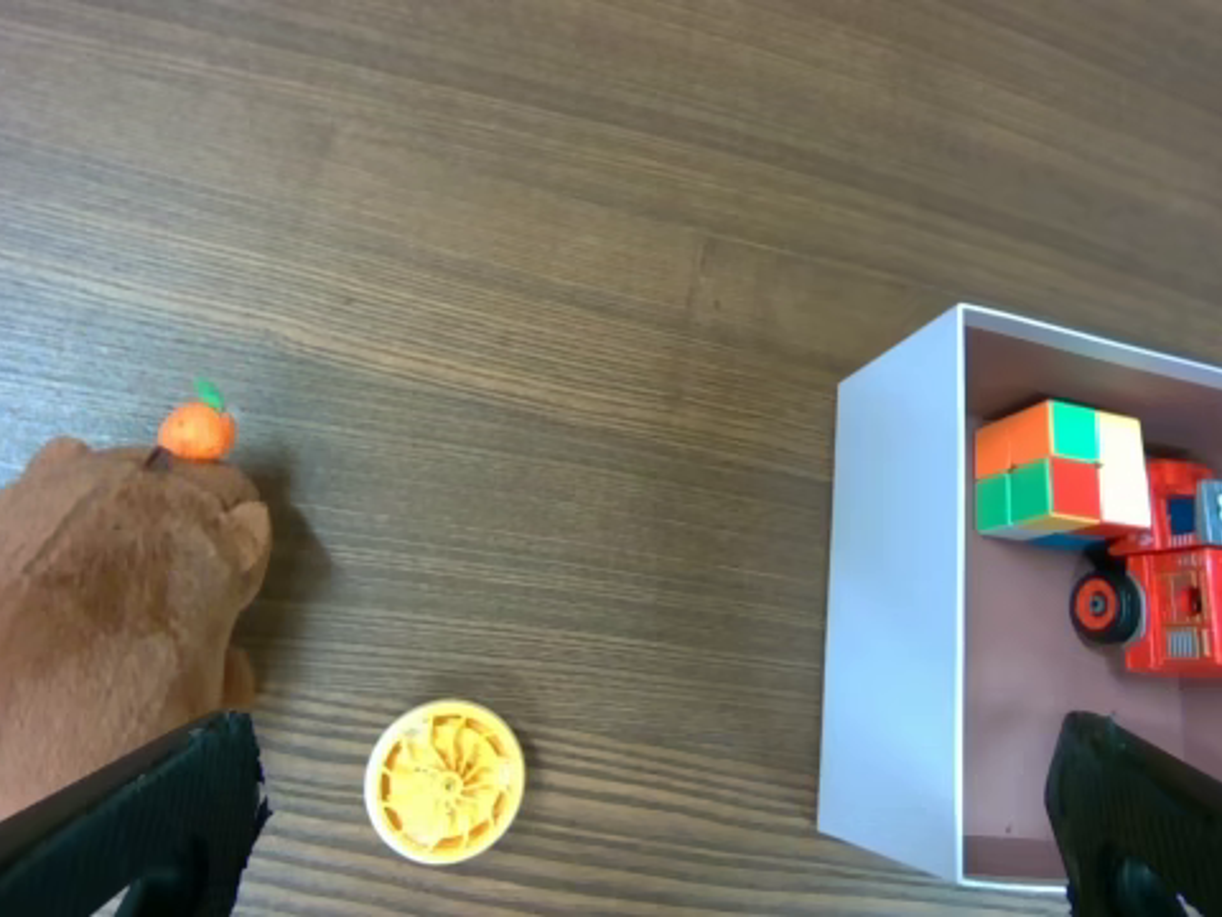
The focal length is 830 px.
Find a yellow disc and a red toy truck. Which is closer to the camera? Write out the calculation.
Yellow disc: pixel (444, 778), depth ≈ 27.0 cm
Red toy truck: pixel (1185, 597), depth ≈ 33.6 cm
Comparison: 27.0 < 33.6
Closer to the camera: yellow disc
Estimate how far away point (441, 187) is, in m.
0.348
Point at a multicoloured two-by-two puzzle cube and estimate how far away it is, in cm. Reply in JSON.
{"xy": [1060, 475], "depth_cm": 33.5}
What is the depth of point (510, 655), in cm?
31.0
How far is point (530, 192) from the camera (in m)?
0.359
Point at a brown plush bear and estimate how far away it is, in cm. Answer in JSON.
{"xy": [49, 658], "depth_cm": 19.9}
